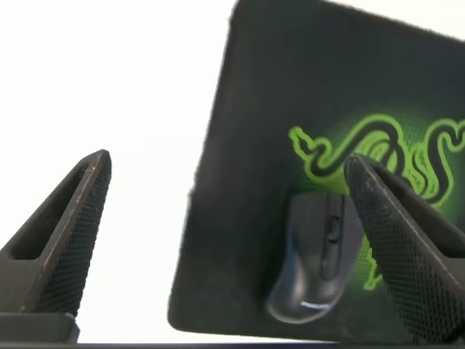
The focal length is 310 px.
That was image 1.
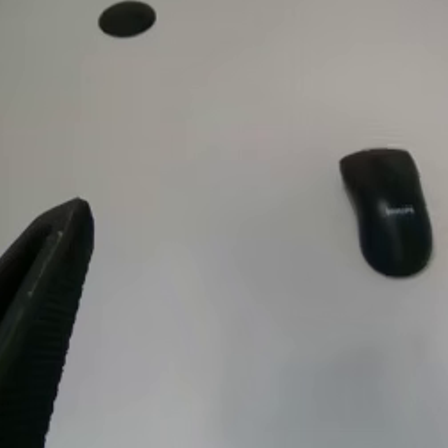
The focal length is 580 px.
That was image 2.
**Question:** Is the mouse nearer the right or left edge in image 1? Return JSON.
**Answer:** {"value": "right"}

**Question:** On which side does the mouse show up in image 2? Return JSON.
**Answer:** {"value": "right"}

